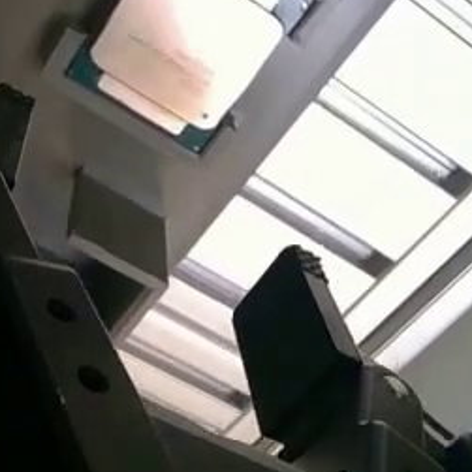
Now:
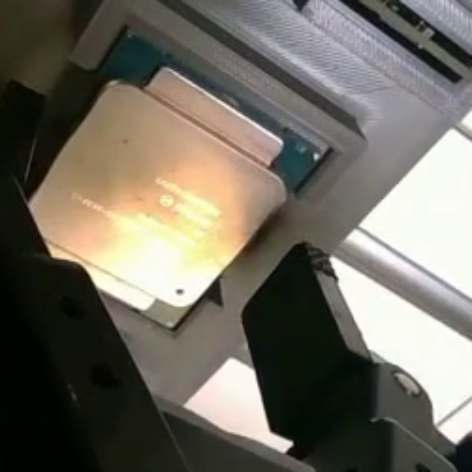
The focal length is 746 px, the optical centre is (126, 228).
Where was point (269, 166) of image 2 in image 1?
[271, 11]
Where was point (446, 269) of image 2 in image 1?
[405, 116]
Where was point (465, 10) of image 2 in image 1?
out of view
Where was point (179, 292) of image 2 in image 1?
[205, 116]
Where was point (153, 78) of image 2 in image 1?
out of view
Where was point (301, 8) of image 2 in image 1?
out of view
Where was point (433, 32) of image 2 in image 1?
out of view
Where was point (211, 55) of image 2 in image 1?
out of view
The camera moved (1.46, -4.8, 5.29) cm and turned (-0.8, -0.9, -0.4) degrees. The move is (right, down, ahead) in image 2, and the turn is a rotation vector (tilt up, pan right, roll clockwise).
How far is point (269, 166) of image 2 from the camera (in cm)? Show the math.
Same point in image 1: (271, 11)
Lens distortion: small
Corrected for the turn = (271, 11) rotated by (0.8, 0.9, 0.4) degrees = (285, 0)
Shift in y = 0 − 166 = -166 px
Pixels from centre = 0 − 228 = -228 px
Depth = (focal length × move down − pixels from centre × move ahead) ÷ shift = (746 × (-4.8) − (-228) × 5.29) ÷ (-166) = (-3580.8 − (-1206.12)) ÷ (-166) = -2374.68 ÷ (-166) = 14.3 cm
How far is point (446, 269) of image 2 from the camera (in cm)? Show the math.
Same point in image 1: (405, 116)
Lens distortion: small
Corrected for the turn = (405, 116) rotated by (0.8, 0.9, 0.4) degrees = (420, 107)
Shift in y = 107 − 269 = -162 px
Pixels from centre = 107 − 228 = -121 px
Depth = (focal length × move down − pixels from centre × move ahead) ÷ shift = (746 × (-4.8) − (-121) × 5.29) ÷ (-162) = (-3580.8 − (-640.09)) ÷ (-162) = -2940.71 ÷ (-162) = 18.2 cm
